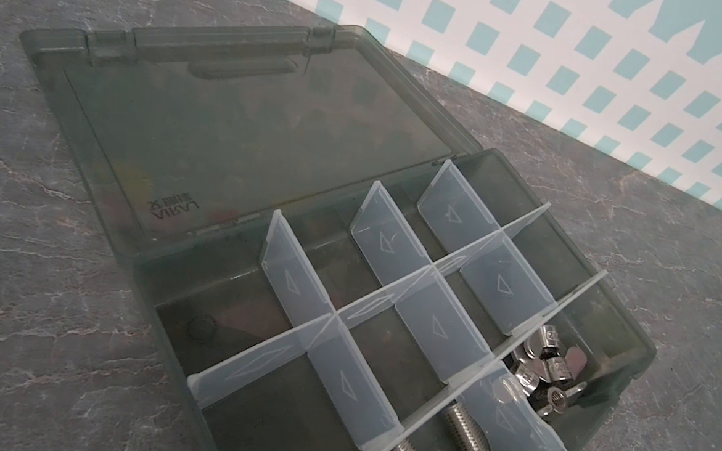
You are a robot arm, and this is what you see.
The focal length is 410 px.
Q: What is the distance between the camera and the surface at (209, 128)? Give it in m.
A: About 0.320 m
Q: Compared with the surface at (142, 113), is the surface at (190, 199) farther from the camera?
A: No
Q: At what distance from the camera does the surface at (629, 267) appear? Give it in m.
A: About 0.429 m
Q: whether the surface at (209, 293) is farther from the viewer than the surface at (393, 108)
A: No
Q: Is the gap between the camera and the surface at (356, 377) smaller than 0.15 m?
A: No
